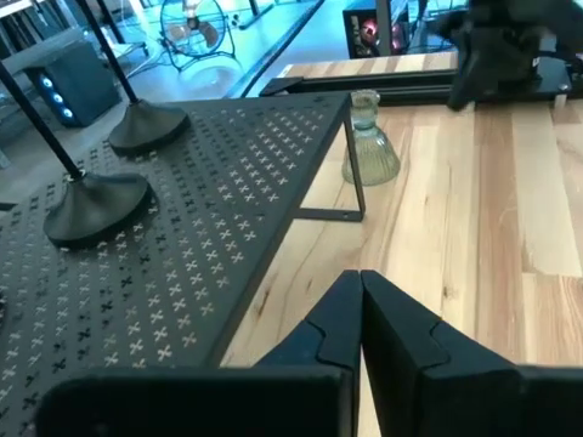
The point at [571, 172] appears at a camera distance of 38 centimeters.
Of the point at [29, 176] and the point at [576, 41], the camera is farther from the point at [29, 176].
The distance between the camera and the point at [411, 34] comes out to 233 centimeters.
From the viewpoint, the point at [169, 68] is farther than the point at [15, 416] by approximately 365 centimeters.
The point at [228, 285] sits 20 centimeters from the camera.
